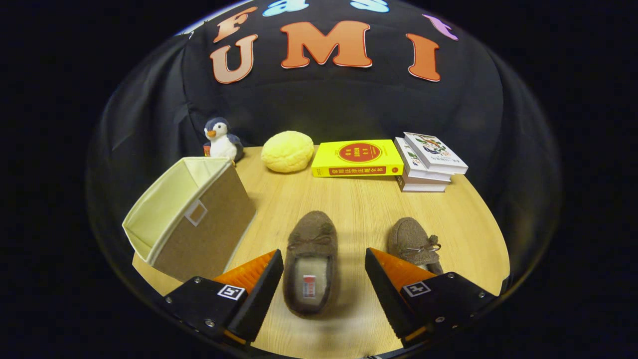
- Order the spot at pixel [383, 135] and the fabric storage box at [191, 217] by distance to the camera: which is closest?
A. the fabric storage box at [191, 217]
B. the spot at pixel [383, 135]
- A. the fabric storage box at [191, 217]
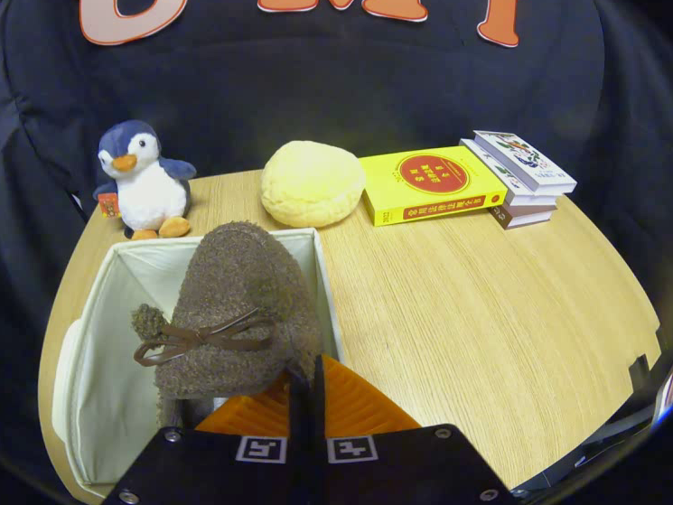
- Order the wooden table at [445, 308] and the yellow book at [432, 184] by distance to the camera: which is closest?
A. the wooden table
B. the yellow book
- A. the wooden table
